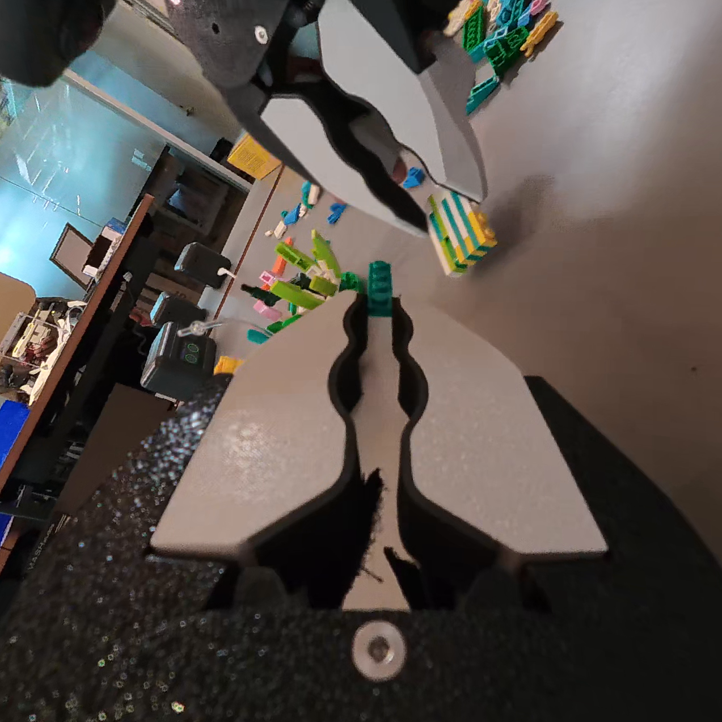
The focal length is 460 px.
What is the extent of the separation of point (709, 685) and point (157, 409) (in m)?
0.689

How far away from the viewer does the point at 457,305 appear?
208 mm

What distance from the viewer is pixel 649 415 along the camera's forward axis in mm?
123

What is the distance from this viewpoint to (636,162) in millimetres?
157

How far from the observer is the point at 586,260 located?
0.521ft

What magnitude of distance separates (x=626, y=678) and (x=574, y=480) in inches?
1.15

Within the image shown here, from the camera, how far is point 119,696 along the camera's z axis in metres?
0.049

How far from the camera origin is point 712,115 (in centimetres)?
14.0

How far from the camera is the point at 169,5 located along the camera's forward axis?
17.8cm

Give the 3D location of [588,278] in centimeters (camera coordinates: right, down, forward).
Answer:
(7.9, -2.9, 15.5)

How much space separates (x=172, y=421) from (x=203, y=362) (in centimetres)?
43.8

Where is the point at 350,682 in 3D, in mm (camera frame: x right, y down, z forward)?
(-1, 33, 50)

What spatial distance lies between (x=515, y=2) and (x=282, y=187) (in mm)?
393

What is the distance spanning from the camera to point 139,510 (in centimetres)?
7.0

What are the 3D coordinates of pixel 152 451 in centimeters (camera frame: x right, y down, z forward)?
(-3.5, 1.5, 7.9)

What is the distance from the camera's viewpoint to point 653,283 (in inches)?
5.35
